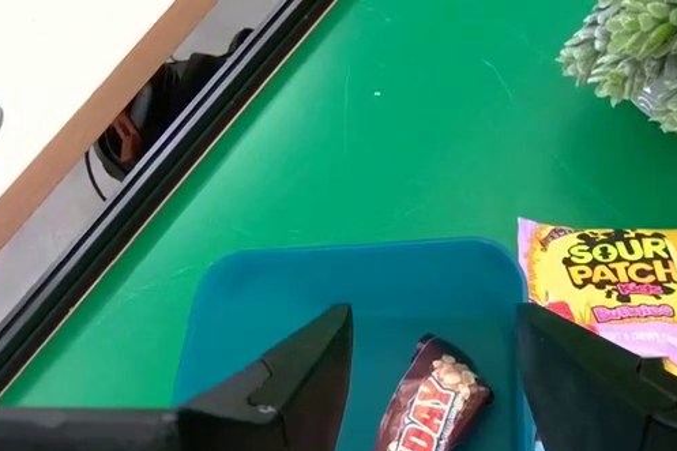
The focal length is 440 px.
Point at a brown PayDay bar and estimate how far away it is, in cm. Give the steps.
Location: (443, 394)
Endpoints: (387, 410), (456, 443)
Apparent size = sqrt((456 - 387)**2 + (443 - 410)**2) = 76 px
Real size ~ 2.9 cm
Depth = focal length * real size / apparent size = 440 * 2.9 / 76 = 16.8 cm
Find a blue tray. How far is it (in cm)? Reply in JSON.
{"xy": [439, 286], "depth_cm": 18.7}
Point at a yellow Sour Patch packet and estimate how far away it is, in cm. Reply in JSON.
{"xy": [612, 277], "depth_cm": 16.2}
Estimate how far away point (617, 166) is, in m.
0.207
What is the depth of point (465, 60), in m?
0.262
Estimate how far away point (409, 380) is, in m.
0.177
